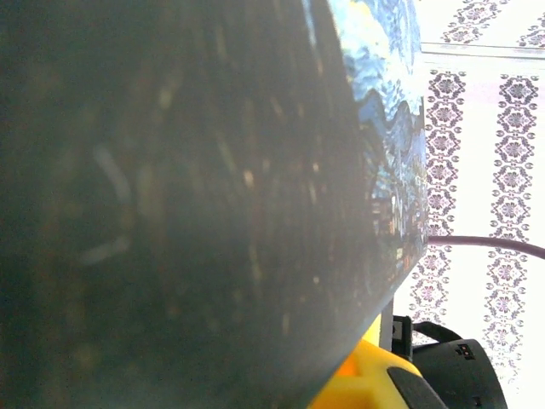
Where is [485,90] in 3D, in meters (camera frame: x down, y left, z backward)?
(-0.237, -0.445, -0.674)

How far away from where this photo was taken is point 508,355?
2.005ft

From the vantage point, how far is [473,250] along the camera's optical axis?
64.0cm

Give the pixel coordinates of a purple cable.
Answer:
(495, 245)

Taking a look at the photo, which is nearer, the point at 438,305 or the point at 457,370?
the point at 457,370

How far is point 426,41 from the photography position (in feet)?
2.186

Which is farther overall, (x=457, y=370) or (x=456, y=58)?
(x=456, y=58)

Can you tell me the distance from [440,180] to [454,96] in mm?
178

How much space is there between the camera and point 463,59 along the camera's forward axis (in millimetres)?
669

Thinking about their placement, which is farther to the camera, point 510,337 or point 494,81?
point 494,81

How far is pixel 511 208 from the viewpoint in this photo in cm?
64.1

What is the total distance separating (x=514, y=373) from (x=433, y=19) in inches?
26.21

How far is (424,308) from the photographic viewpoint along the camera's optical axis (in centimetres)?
63.9

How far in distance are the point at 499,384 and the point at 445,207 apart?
1.726 ft

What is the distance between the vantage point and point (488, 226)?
643 millimetres

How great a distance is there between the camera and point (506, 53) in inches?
25.62

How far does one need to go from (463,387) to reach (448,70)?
0.681 m

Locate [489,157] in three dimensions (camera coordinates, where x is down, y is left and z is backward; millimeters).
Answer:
(-99, -441, -658)

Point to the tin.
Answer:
(169, 204)
